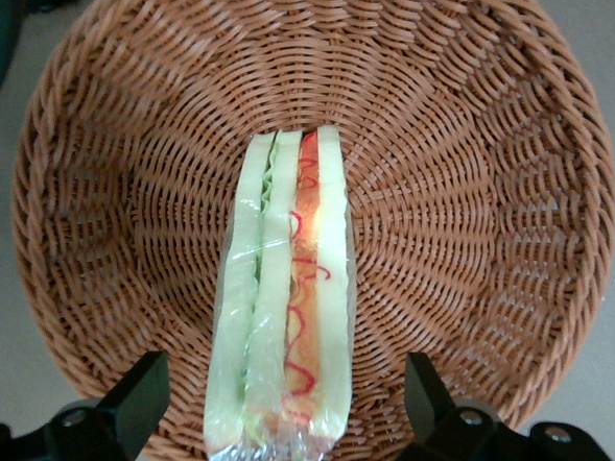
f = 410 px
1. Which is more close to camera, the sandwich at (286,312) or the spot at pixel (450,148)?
The sandwich at (286,312)
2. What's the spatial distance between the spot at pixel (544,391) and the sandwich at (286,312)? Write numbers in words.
Fifteen centimetres
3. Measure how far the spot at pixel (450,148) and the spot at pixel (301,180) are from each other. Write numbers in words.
Nine centimetres
